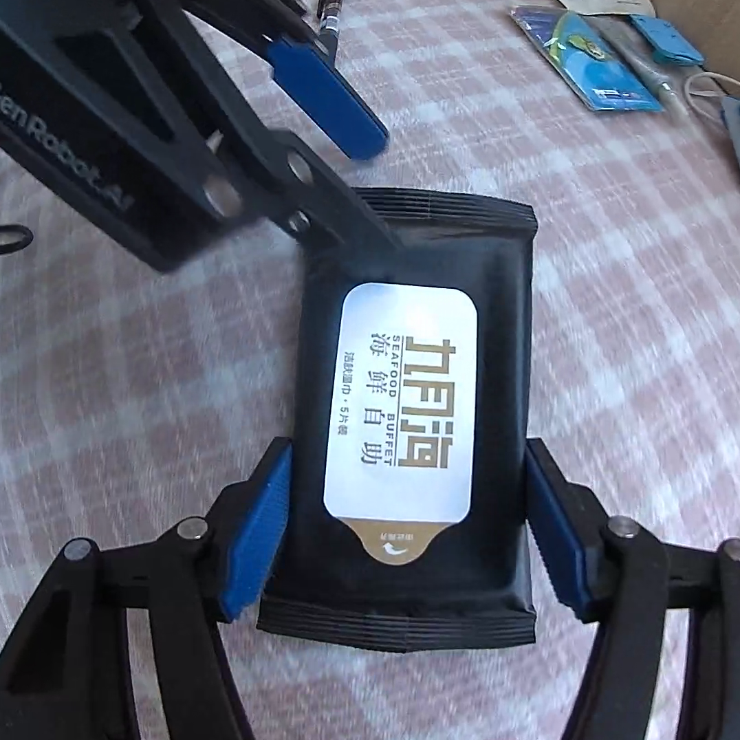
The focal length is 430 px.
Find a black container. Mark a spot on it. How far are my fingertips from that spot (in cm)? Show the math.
Where the fingertips would meet: at (410, 451), depth ≈ 12.9 cm
Black container: at (423, 562), depth ≈ 12.1 cm
Ahead = object depth - fingertip depth = 12.1 - 12.9 = -0.8 cm
Right of the fingertips ≈ 0.4 cm
Down from the fingertips ≈ 3.6 cm
Total distance = sqrt(ahead^2 + right^2 + down^2) = sqrt((-0.8)^2 + 0.4^2 + 3.6^2) = 3.7 cm
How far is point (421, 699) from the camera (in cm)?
12.7
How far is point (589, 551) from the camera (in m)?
0.071
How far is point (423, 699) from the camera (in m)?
0.127
